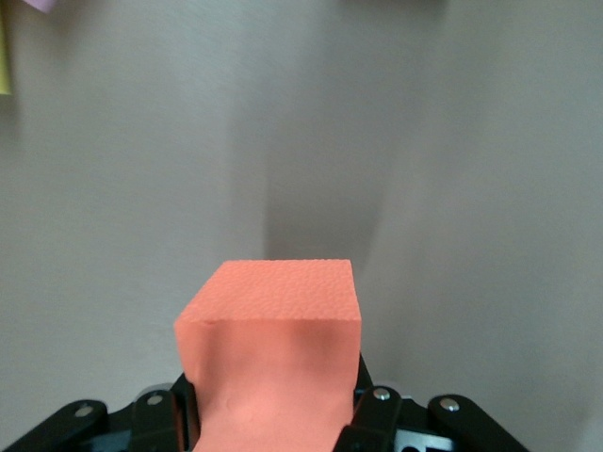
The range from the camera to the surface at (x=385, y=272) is 236 mm.
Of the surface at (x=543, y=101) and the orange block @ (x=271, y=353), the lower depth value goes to the orange block @ (x=271, y=353).
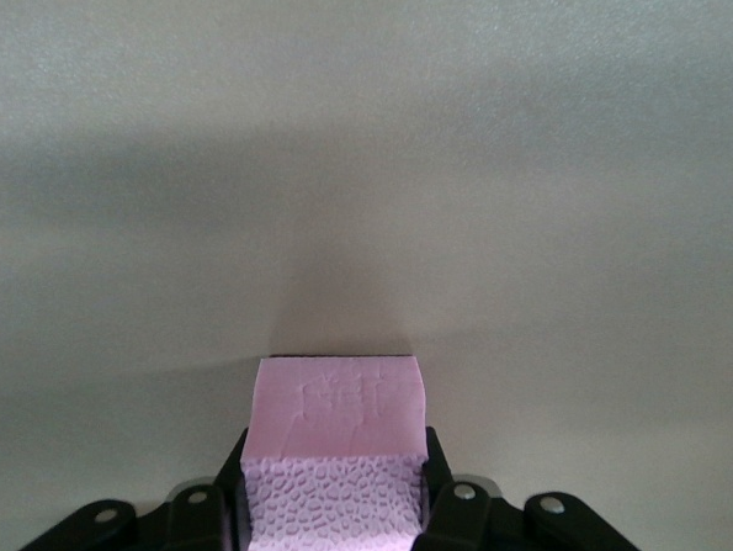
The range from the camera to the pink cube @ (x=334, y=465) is 132 mm.
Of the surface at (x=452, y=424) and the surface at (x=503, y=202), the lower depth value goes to the surface at (x=503, y=202).
